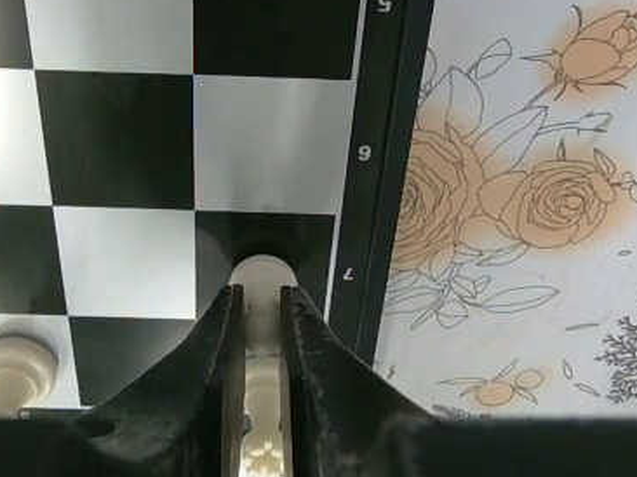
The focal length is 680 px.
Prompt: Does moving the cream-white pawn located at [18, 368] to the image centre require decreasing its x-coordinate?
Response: no

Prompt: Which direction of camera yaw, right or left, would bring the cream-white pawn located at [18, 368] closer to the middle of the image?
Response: left

